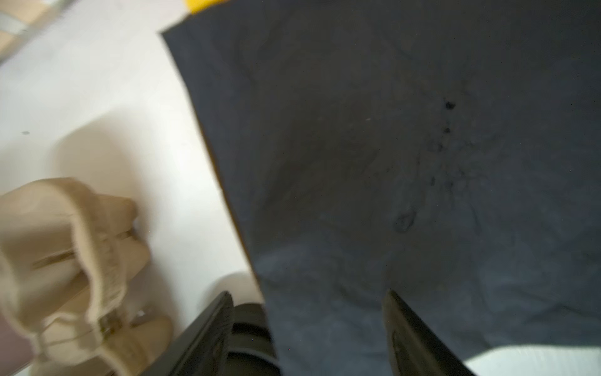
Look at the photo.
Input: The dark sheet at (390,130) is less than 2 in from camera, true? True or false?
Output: false
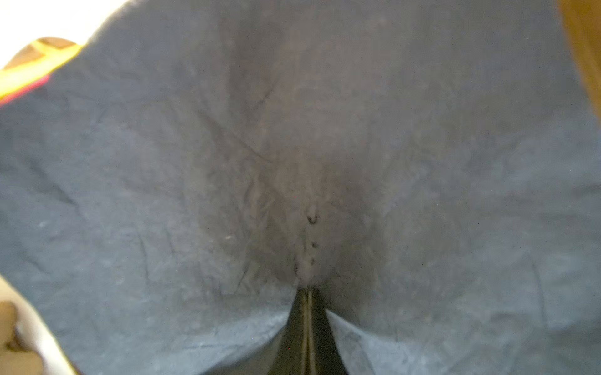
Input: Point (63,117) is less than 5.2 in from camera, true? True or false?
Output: true
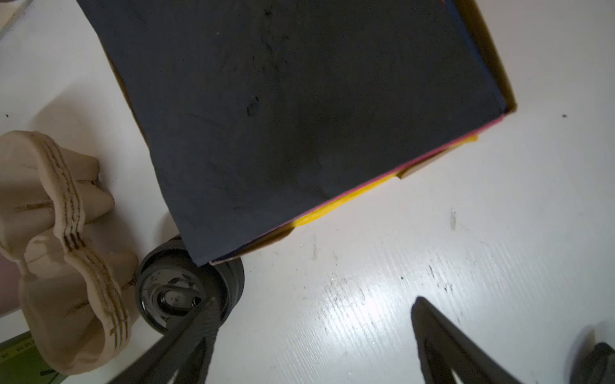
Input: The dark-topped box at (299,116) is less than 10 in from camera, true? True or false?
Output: true
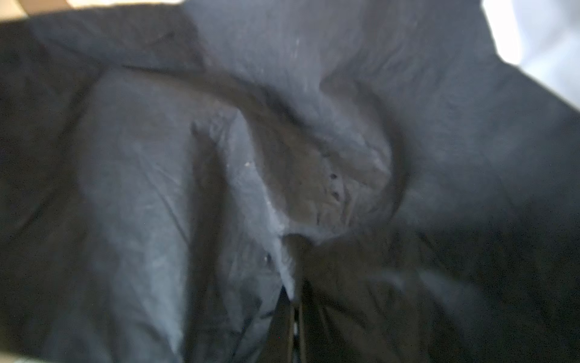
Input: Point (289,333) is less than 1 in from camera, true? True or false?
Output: false
